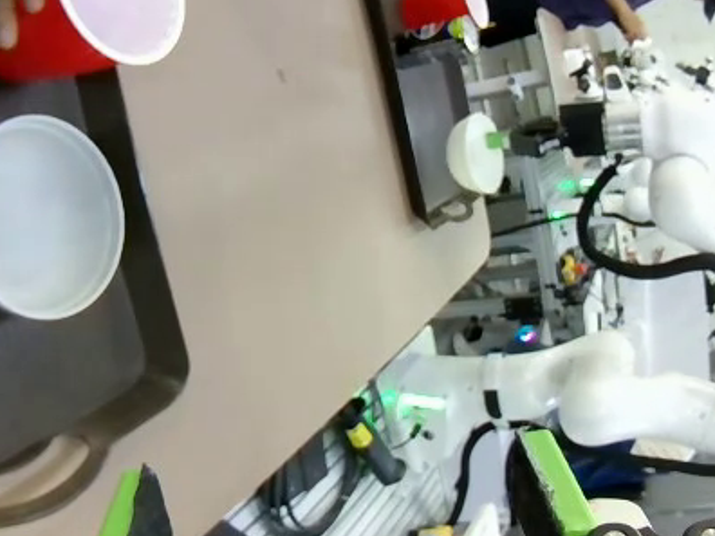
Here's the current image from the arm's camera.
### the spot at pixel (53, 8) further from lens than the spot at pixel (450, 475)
no

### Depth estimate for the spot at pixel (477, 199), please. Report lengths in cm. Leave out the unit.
116.9

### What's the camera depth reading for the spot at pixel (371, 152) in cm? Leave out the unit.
80.4

